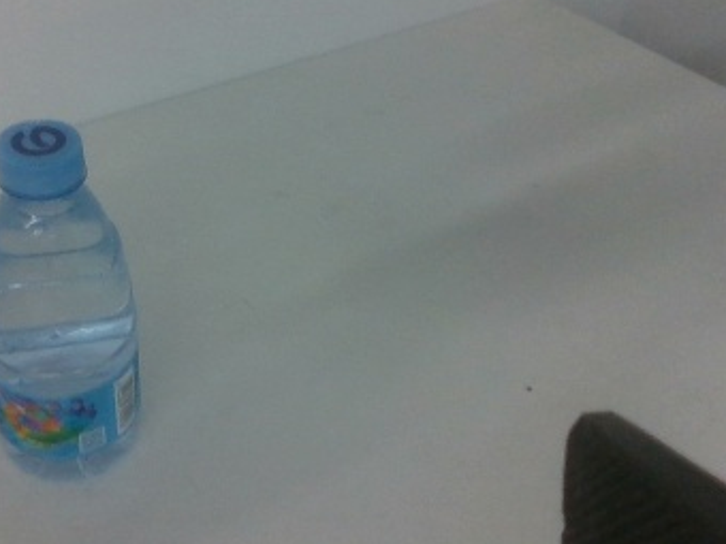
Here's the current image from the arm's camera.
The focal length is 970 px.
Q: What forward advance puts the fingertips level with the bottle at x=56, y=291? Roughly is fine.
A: 10 inches
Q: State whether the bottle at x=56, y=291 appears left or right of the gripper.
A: left
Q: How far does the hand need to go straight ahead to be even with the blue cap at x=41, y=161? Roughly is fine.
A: 9 inches
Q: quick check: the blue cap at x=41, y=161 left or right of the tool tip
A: left
